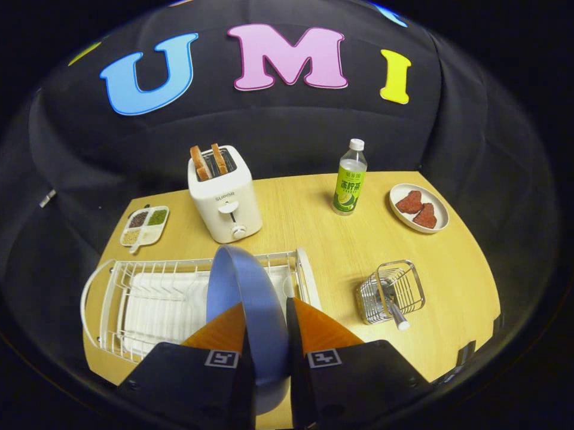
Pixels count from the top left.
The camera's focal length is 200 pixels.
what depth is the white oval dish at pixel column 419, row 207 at 47.8 centimetres
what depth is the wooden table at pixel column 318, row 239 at 42.8 centimetres
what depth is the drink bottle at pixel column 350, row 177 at 39.4 centimetres
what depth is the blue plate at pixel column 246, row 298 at 10.3 centimetres
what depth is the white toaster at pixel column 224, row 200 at 32.8 centimetres
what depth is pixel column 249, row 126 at 51.9 centimetres
